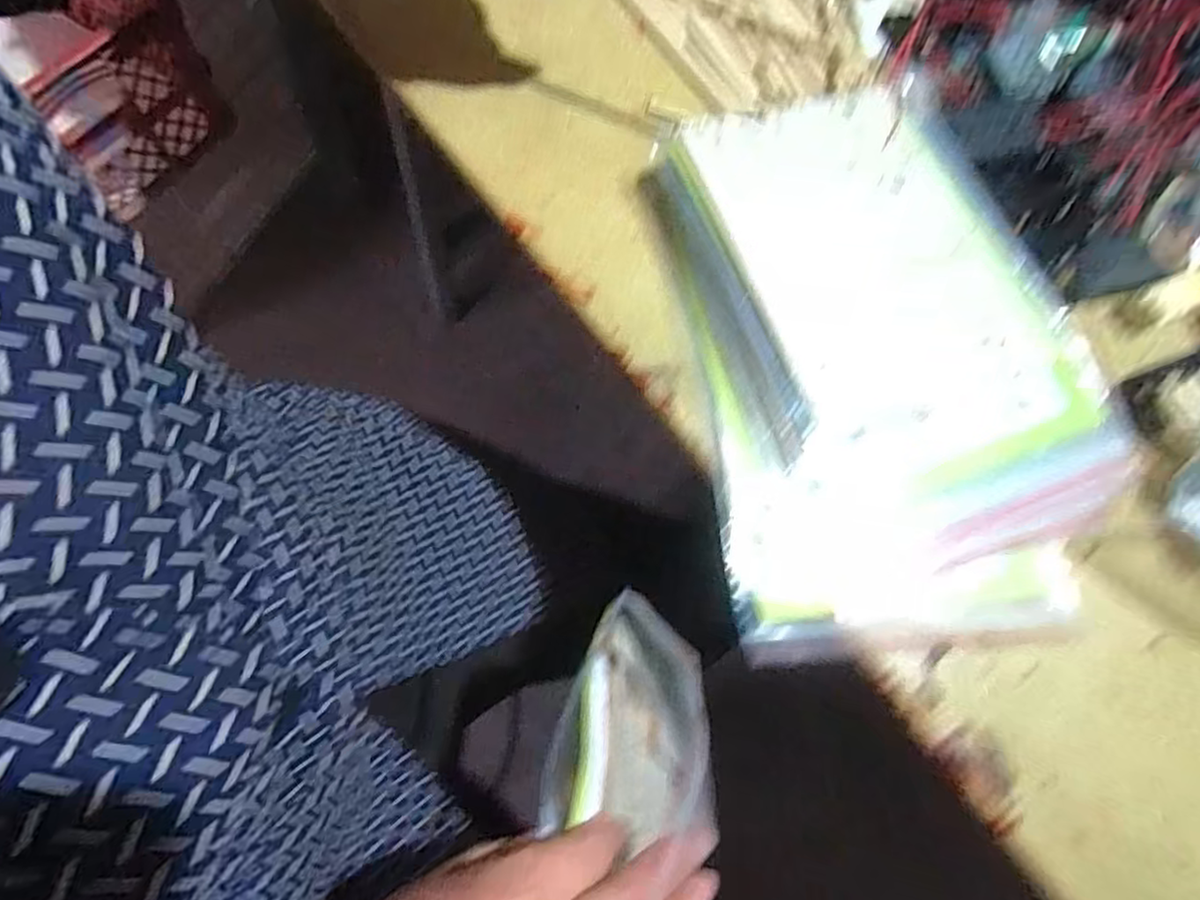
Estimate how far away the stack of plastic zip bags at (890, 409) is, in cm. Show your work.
Opposite edges: (845, 92), (965, 640)
Physical span ≈ 27.2 cm
Span in the image = sqrt((965 - 845)^2 + (640 - 92)^2) = 561 px
Focal length ≈ 650 px
Distance from the camera = focal length * physical span / span in the image = 650 * 27.2 / 561 = 31.5 cm
